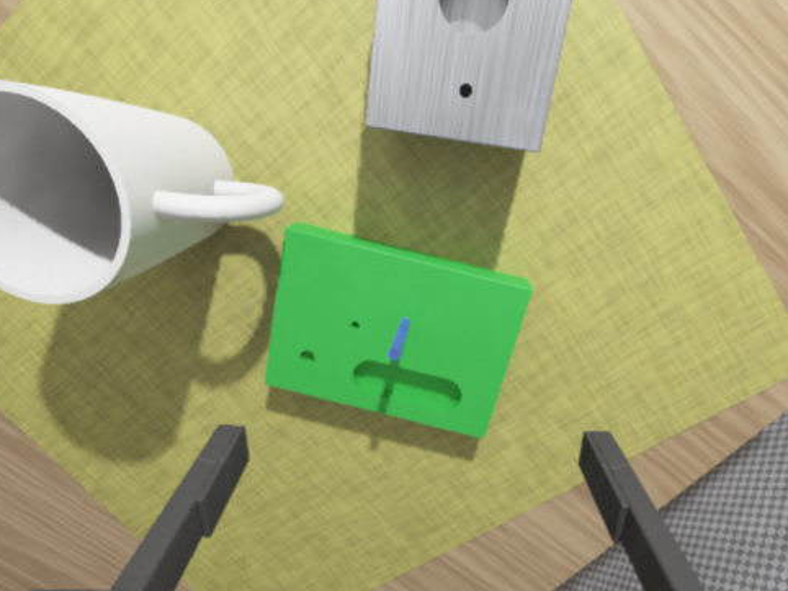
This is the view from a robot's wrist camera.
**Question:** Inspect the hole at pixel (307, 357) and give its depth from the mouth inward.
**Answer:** 0.006 m

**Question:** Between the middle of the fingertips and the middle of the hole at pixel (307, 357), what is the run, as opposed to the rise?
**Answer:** 0.075 m

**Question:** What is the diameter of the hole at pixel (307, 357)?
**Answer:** 0.008 m

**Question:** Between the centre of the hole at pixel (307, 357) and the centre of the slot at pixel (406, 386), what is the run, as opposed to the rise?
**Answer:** 0.057 m

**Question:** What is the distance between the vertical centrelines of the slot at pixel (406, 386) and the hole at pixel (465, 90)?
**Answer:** 0.147 m

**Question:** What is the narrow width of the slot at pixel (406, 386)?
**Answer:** 0.021 m

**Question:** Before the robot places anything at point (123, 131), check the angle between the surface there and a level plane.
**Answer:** 88 deg

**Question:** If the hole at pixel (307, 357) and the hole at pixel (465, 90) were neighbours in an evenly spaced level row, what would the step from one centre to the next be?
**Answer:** 0.153 m

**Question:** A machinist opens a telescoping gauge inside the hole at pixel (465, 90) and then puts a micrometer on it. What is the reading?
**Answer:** 0.005 m

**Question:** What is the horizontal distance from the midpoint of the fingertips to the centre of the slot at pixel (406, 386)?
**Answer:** 0.043 m

